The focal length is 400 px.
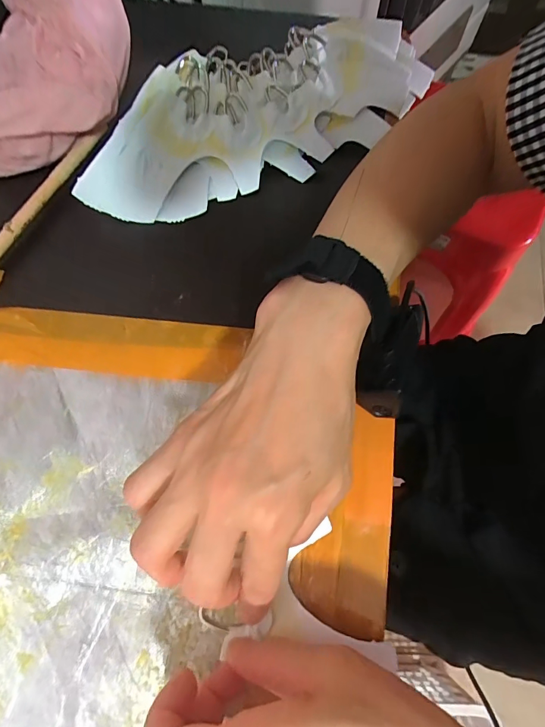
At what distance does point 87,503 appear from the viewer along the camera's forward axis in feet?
0.760

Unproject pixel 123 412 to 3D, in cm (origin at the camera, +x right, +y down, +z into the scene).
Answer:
(-9.3, 3.1, 24.8)

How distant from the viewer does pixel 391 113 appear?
30.8 centimetres

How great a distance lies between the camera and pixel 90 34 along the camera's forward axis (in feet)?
0.988

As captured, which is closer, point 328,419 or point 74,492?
point 328,419

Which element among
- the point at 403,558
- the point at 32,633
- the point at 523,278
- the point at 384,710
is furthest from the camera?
the point at 523,278

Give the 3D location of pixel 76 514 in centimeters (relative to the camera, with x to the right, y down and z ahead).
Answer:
(-11.3, 8.7, 22.9)

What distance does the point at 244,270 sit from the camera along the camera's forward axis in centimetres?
32.7

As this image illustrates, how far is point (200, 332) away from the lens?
0.272m

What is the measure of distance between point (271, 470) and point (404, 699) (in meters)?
0.102

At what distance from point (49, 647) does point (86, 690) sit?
2.9 centimetres

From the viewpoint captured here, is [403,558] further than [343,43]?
Yes

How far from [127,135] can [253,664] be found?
334mm

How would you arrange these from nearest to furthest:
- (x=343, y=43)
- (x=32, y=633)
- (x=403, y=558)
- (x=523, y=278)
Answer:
(x=32, y=633) < (x=343, y=43) < (x=403, y=558) < (x=523, y=278)

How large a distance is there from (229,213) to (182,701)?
0.295 metres

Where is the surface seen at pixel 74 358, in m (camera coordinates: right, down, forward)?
(-0.130, -0.003, 0.261)

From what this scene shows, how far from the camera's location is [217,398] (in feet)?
0.651

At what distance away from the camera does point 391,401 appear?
22.2 centimetres

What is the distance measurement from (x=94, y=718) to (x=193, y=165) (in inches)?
13.43

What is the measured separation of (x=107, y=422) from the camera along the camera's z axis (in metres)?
0.247

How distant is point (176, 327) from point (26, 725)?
228mm

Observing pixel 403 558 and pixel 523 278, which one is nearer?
pixel 403 558

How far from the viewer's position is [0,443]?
0.238 meters
